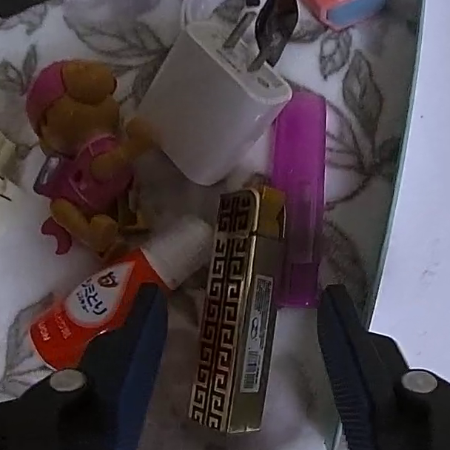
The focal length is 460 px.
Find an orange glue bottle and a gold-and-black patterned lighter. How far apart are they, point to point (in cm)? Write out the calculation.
Orange glue bottle: pixel (112, 298), depth ≈ 14.4 cm
Gold-and-black patterned lighter: pixel (241, 313), depth ≈ 13.6 cm
Difference across the image ≈ 4.3 cm
Depth difference = 14.4 - 13.6 = 0.8 cm
Distance = √(difference across the image² + depth difference²) = √(4.3² + 0.8²) = 4.4 cm
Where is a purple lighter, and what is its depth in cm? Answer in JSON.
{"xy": [300, 202], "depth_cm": 16.1}
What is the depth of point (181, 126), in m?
0.157
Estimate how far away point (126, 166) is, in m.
0.160
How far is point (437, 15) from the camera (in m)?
0.192
